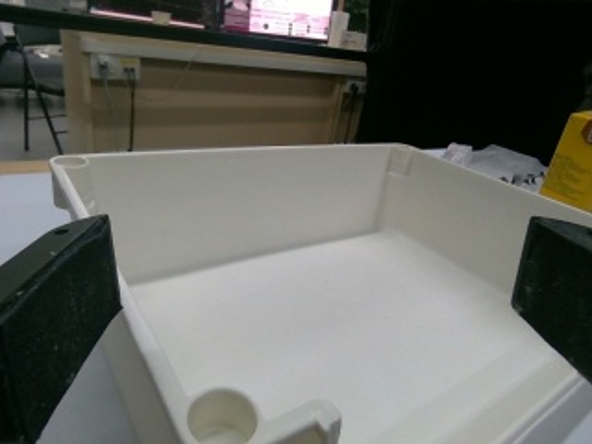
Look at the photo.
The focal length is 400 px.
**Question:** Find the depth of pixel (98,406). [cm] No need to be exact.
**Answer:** 18 cm from the camera.

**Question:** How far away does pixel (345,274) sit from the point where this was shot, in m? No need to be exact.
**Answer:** 0.30 m, roughly.

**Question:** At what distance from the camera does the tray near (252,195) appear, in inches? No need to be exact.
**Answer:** 11 in from the camera.

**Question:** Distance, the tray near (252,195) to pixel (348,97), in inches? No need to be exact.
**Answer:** They're about 74 in apart.

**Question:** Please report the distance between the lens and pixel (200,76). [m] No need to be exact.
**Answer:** 1.61 m, roughly.

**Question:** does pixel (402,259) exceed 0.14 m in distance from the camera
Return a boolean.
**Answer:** True

